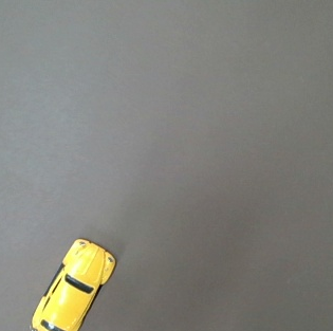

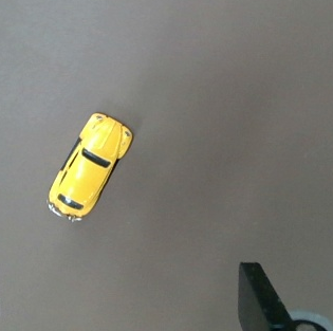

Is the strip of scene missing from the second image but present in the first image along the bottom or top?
top
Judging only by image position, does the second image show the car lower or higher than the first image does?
higher
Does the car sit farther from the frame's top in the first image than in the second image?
yes
